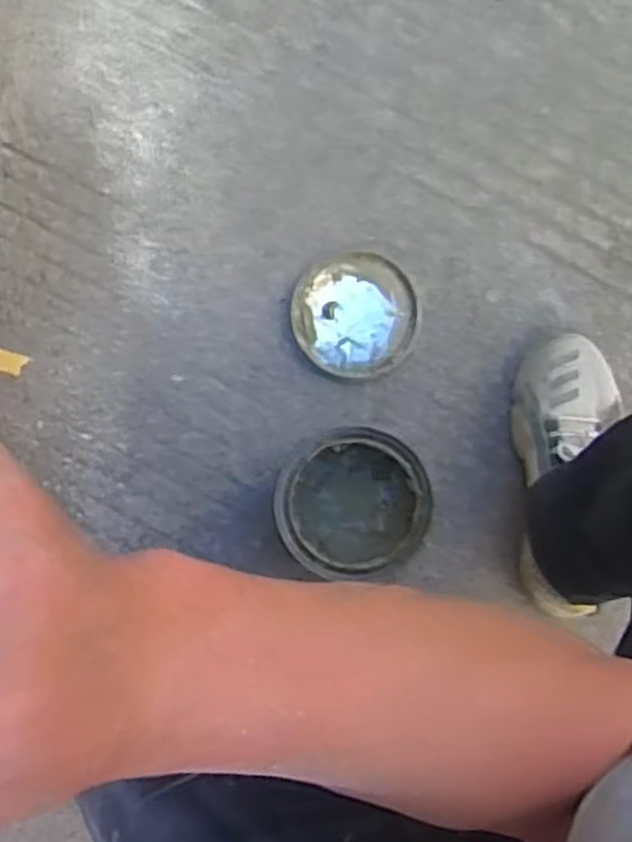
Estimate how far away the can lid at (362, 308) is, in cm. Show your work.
Edge pixels: (288, 315), (419, 315)
Physical span: about 12.4 cm
Apparent span = 419 - 288 = 131 px
Focal length: about 840 px
Distance = focal length * physical span / apparent span = 840 * 12.4 / 131 = 79.5 cm
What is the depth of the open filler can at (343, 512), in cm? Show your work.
Edge pixels: (272, 503), (434, 503)
Physical span: about 14.8 cm
Apparent span = 434 - 272 = 162 px
Distance = focal length * physical span / apparent span = 840 * 14.8 / 162 = 76.7 cm
